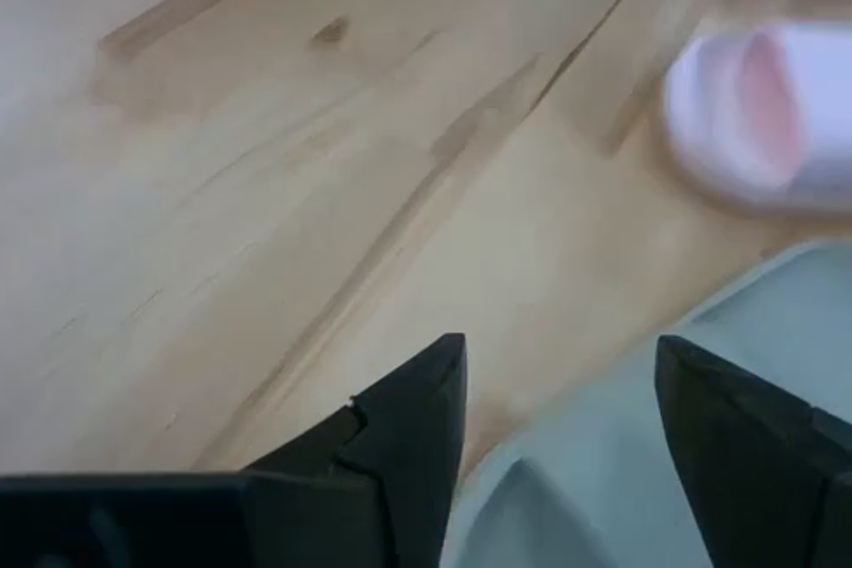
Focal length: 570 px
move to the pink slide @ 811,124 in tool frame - Right by 126 millimetres, up by 26 millimetres, forward by 167 millimetres
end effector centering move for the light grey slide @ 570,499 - Right by 6 millimetres, down by 64 millimetres
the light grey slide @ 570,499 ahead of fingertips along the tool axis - 31 millimetres
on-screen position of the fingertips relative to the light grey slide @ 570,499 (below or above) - Above
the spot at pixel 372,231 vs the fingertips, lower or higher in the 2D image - Higher
